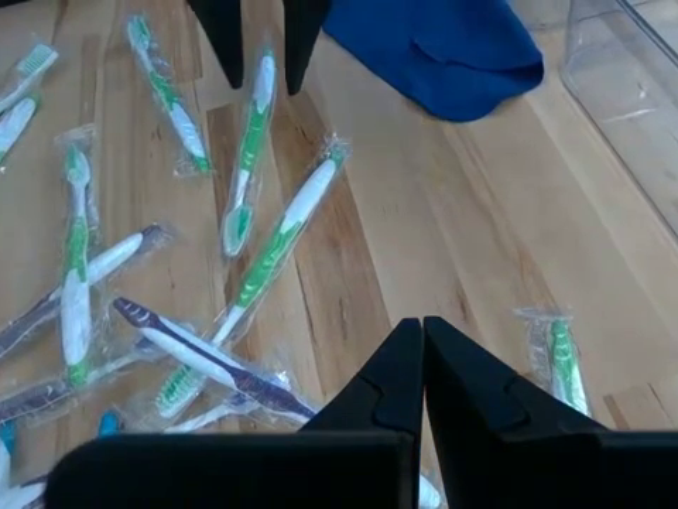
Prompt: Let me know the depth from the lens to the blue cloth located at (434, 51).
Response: 33.5 centimeters.

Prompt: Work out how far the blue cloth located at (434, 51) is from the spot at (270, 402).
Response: 27.0 centimeters.

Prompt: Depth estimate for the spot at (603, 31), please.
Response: 32.0 centimeters.

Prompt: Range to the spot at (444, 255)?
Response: 25.5 centimeters.

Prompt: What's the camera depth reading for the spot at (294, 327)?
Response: 25.0 centimeters.

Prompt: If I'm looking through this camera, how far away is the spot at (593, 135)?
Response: 27.7 centimeters.

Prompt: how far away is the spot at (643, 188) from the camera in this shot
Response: 25.2 centimeters.

